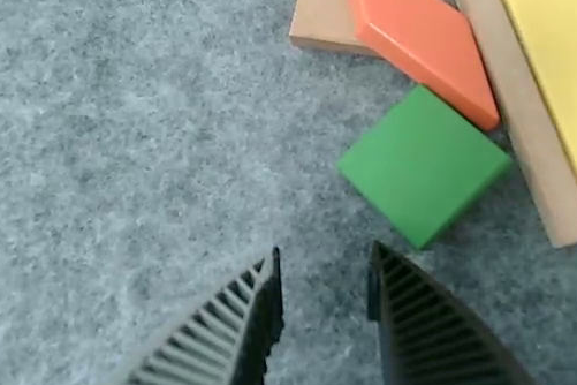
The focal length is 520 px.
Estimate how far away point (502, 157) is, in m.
0.134
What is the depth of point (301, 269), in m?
0.150
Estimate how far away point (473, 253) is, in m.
0.142
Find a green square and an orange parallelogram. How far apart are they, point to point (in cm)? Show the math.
Green square: pixel (425, 165), depth ~ 13.5 cm
Orange parallelogram: pixel (415, 28), depth ~ 14.6 cm
Gap in the image plane ~ 3.8 cm
Depth gap = 14.6 - 13.5 = 1.1 cm
Distance = sqrt(gap in the image plane**2 + depth gap**2) = sqrt(3.8**2 + 1.1**2) = 4.0 cm
